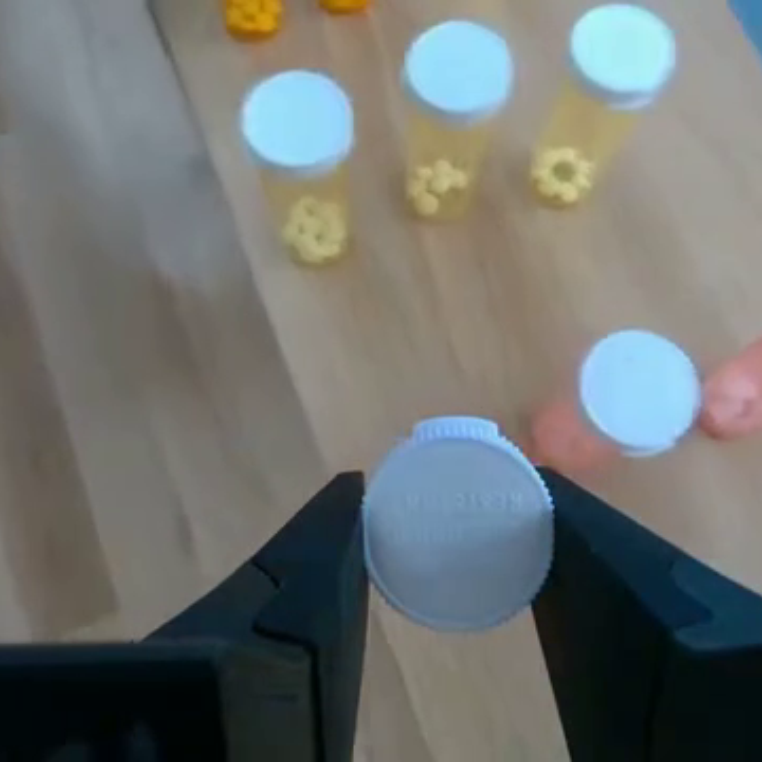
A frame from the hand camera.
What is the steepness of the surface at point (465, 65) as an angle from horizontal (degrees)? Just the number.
1
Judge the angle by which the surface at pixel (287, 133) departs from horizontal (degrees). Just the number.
5
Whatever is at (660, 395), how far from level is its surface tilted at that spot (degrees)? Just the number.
2
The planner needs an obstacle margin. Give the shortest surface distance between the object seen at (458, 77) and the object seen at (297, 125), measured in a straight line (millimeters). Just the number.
14
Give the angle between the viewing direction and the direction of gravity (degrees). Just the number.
14
